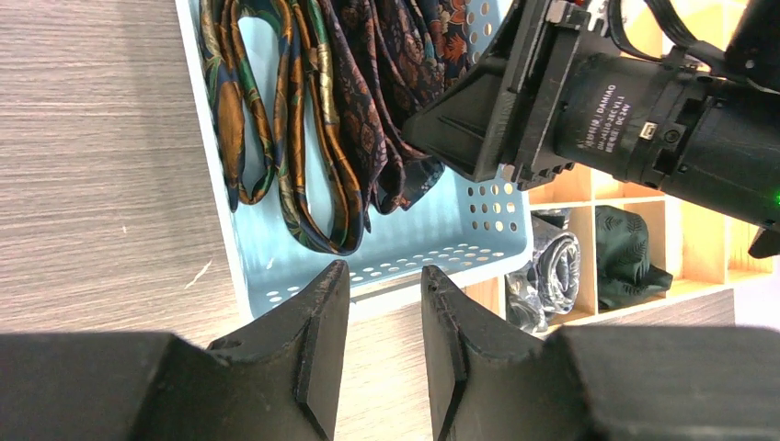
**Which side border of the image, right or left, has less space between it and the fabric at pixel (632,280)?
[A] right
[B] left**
A

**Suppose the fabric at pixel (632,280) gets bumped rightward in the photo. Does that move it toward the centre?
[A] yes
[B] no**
B

